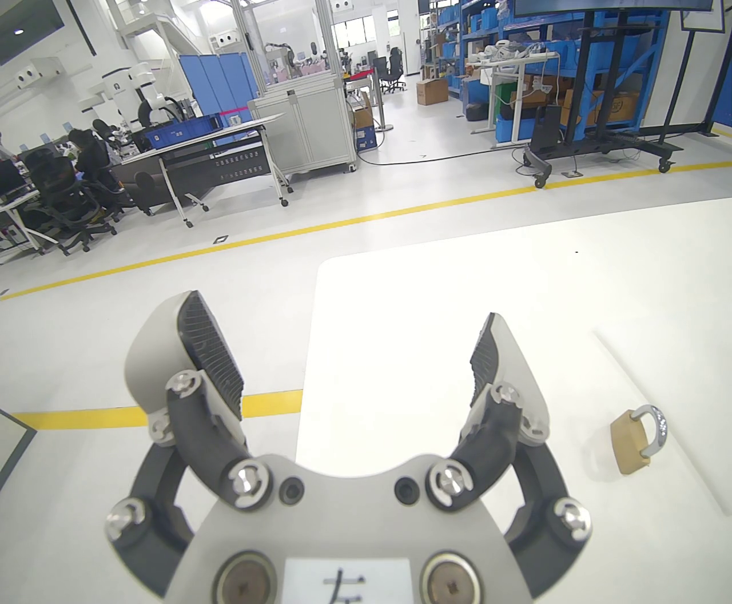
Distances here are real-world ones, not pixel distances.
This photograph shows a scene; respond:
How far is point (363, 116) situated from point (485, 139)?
146.7 centimetres

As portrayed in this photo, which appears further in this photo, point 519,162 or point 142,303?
point 519,162

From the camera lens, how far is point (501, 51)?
2.40 meters

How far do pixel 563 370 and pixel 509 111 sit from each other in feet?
11.48

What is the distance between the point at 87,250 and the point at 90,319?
1620 millimetres

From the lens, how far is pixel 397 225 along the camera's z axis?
1982 millimetres

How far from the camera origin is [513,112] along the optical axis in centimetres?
269.3

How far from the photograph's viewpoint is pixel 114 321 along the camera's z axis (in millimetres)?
1793

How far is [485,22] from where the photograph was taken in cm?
339.0

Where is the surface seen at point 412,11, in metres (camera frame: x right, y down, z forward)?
(1.200, -6.095, 5.300)

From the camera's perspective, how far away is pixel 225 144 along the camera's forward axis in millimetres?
2515

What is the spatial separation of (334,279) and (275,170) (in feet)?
8.66

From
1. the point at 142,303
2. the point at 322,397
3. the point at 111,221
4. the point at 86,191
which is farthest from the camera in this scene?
the point at 111,221

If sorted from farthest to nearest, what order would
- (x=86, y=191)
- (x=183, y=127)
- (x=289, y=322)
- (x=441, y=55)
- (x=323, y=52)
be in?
1. (x=441, y=55)
2. (x=86, y=191)
3. (x=323, y=52)
4. (x=183, y=127)
5. (x=289, y=322)

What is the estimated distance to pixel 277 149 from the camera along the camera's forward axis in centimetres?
286.0

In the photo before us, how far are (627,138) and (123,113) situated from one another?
4.85 meters

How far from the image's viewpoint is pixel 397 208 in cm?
216.7

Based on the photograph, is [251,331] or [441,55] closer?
[251,331]

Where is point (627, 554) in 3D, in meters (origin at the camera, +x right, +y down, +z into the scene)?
(0.204, 0.189, 0.174)

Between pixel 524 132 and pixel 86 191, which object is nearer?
pixel 524 132

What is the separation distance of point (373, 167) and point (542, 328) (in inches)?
118.53

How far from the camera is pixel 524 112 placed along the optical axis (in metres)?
2.58

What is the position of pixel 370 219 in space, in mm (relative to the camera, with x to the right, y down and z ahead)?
(117, -639, 2116)
